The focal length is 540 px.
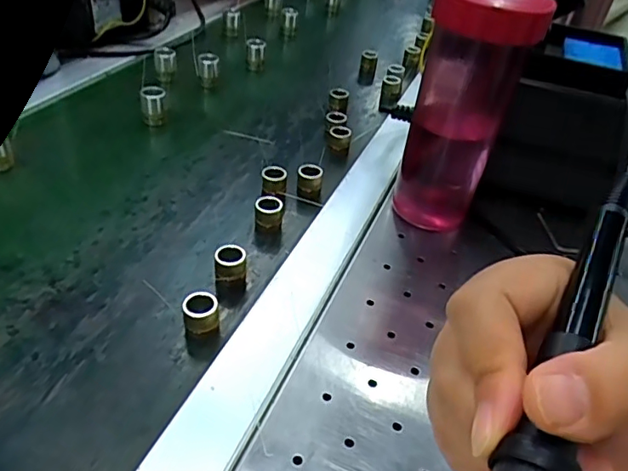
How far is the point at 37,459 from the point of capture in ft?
0.826

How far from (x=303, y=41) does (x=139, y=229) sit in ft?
2.673

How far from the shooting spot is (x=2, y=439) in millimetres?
258

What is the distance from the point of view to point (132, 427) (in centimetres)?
26.7

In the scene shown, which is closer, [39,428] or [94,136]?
[39,428]

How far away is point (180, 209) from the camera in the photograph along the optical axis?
0.416 m

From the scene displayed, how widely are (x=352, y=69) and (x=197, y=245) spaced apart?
42.5cm

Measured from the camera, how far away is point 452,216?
0.431 m

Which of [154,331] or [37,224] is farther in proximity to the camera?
[37,224]

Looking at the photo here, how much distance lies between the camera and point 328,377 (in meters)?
0.297

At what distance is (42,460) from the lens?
9.89 inches

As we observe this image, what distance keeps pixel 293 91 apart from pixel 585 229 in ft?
1.132

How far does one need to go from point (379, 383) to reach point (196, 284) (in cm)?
13.5

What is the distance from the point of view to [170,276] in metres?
0.356

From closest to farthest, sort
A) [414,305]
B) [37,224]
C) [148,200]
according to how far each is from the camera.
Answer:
[414,305] < [37,224] < [148,200]

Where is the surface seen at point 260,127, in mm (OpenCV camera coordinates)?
(-53, -109, 539)

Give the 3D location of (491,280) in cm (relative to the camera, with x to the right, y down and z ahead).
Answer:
(5.5, 1.4, 16.6)

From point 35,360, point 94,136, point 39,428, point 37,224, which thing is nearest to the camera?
point 39,428

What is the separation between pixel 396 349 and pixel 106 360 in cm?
16.6

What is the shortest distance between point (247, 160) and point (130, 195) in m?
0.109

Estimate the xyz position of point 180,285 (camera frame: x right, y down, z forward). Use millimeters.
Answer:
(-87, 32, 349)

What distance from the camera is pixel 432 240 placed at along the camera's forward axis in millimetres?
405

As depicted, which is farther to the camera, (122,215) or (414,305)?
(122,215)
